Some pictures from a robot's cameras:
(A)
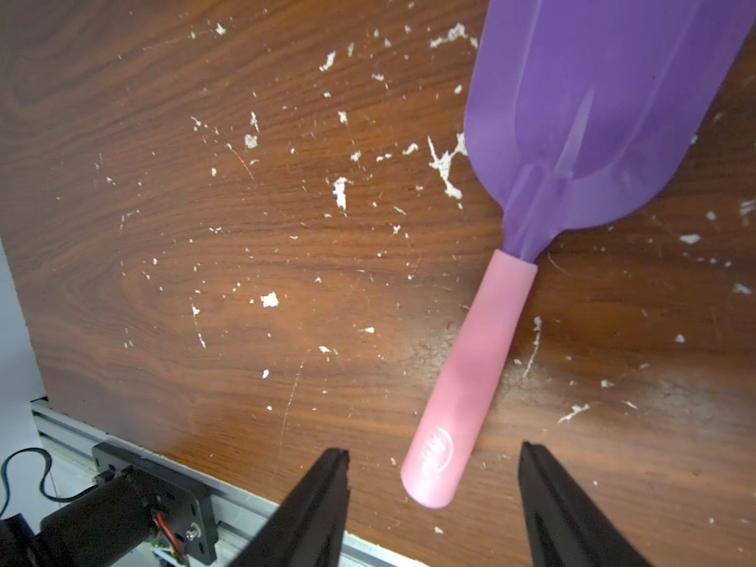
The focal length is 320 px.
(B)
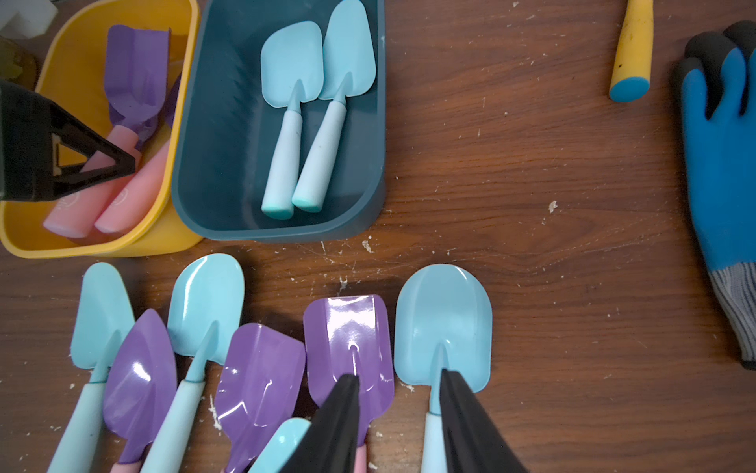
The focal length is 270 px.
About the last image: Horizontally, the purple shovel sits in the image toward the left.
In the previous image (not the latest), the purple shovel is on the right.
